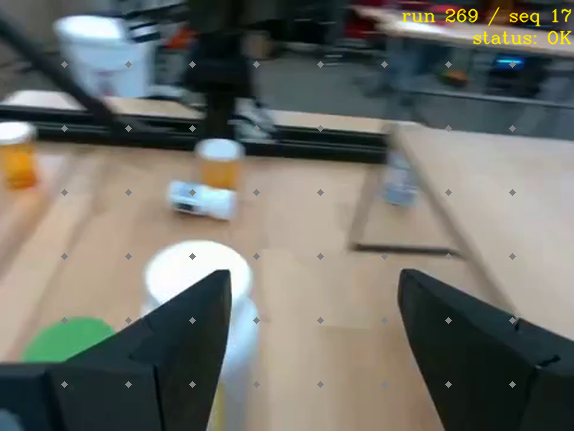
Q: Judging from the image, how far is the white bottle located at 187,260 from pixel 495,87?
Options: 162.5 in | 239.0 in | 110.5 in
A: 162.5 in
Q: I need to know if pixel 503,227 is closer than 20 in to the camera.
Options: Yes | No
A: Yes
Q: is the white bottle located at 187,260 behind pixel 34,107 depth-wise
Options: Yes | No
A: No
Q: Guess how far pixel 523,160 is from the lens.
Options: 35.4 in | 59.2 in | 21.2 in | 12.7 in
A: 12.7 in
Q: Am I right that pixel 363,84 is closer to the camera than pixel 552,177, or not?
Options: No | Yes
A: No
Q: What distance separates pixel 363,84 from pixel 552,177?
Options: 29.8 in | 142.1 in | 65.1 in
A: 142.1 in
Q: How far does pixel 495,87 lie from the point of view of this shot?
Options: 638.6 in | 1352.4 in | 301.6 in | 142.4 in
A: 142.4 in
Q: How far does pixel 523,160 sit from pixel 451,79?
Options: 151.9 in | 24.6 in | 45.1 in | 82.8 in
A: 151.9 in
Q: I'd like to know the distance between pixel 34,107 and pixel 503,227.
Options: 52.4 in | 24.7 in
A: 24.7 in
